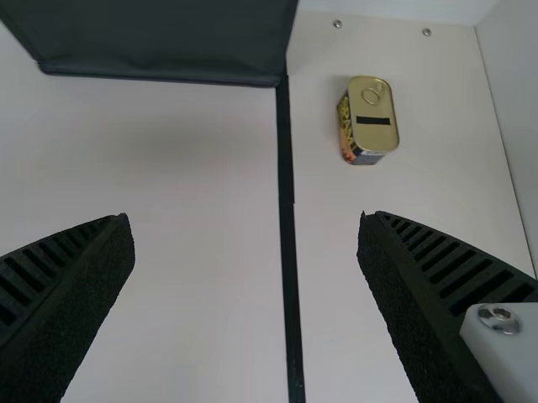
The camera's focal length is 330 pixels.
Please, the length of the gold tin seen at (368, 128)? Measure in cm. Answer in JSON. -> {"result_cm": 11}
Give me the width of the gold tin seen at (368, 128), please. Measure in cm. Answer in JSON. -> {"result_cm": 7}
